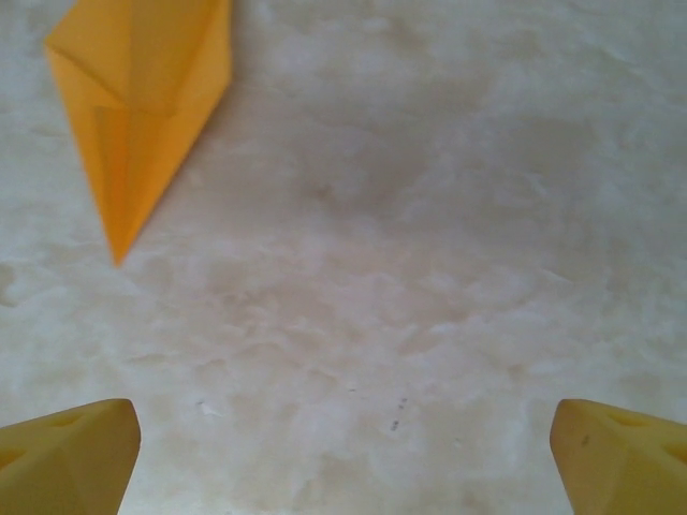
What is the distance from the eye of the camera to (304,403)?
0.257m

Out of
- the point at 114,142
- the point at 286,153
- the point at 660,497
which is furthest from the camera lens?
the point at 286,153

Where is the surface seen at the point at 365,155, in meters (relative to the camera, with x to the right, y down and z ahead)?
(0.015, -0.072, 0.284)

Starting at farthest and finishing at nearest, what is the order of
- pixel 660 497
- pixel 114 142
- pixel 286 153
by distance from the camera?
pixel 286 153, pixel 114 142, pixel 660 497

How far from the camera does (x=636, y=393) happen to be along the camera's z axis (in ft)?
0.872

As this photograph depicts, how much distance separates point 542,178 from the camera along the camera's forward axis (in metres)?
0.286

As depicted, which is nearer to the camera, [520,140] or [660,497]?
[660,497]

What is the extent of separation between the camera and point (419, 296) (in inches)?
10.64

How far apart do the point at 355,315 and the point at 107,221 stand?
0.538 ft

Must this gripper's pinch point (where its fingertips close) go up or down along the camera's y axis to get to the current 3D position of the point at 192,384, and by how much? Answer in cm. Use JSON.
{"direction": "down", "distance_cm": 3.9}

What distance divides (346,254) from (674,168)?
0.238 m

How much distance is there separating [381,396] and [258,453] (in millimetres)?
81

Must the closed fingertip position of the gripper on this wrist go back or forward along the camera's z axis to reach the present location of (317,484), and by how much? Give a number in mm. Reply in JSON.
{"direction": "forward", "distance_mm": 157}

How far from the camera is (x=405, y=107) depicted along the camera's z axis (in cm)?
29.1

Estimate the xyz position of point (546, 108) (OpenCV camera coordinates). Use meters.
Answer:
(0.143, -0.108, 0.295)

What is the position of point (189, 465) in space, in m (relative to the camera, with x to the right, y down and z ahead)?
(-0.092, 0.121, 0.249)

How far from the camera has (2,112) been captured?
0.916 feet

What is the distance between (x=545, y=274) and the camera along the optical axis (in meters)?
0.276

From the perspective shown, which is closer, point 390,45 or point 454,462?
point 454,462

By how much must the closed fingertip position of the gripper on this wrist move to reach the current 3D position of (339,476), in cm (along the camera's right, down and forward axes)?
(-0.3, 9.3, 15.8)

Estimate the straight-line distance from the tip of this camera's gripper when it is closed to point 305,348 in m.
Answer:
0.172

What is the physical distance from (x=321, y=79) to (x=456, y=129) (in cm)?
9.9

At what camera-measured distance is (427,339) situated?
0.266m

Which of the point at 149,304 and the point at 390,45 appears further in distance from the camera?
the point at 390,45

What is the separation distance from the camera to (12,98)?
0.921 ft

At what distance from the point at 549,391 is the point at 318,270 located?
0.164m

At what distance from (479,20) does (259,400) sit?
0.996 feet
